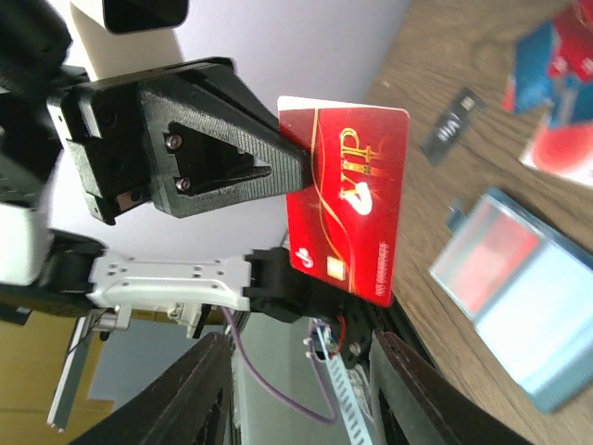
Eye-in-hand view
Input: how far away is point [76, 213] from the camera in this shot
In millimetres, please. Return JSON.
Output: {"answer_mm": 710}
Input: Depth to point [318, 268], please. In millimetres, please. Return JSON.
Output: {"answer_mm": 174}
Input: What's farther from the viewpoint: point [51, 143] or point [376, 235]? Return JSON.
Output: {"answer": "point [51, 143]"}
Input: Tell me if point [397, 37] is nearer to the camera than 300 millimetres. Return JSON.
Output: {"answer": false}
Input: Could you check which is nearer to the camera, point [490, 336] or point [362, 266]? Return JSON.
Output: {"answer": "point [362, 266]"}
